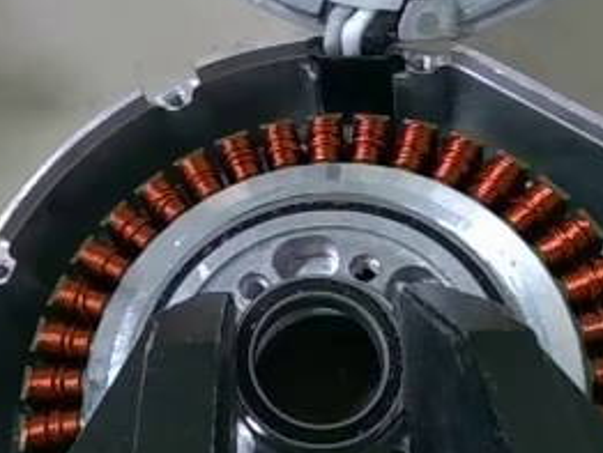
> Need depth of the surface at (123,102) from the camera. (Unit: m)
0.124 m.
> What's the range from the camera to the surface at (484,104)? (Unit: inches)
The camera is 4.9 in from the surface at (484,104).
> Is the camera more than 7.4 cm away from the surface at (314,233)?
Yep.
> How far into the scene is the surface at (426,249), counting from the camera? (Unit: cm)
Roughly 11.4 cm from the viewpoint.
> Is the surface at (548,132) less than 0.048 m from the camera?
Nope.
